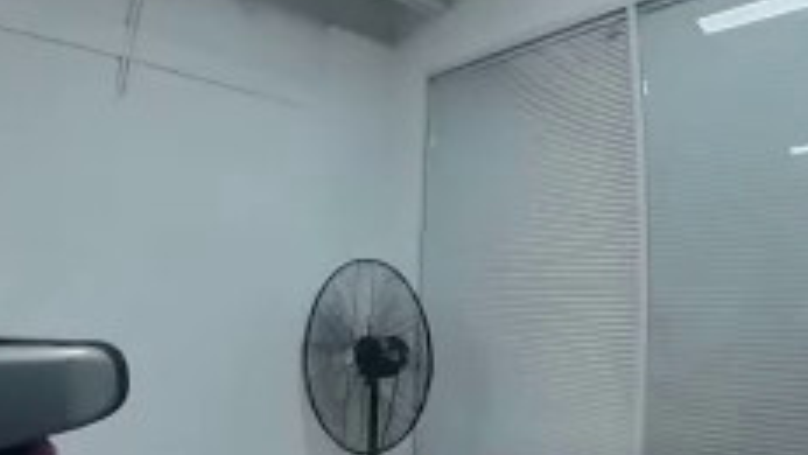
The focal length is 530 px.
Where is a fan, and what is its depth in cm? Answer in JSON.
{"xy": [369, 344], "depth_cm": 214.0}
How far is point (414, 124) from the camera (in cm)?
265.0
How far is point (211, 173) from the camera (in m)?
2.116
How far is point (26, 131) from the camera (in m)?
1.679
